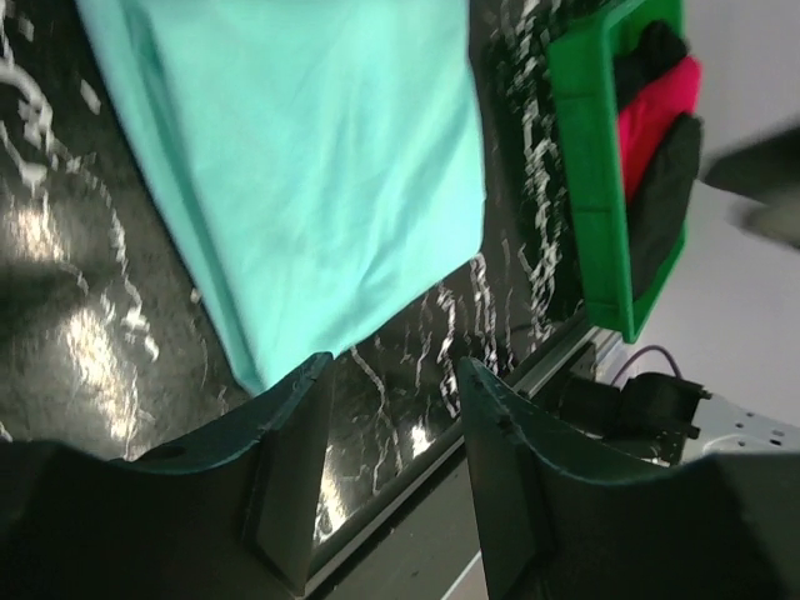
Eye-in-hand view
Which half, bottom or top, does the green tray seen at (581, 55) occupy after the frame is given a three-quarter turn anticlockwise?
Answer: bottom
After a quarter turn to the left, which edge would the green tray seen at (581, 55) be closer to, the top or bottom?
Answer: top
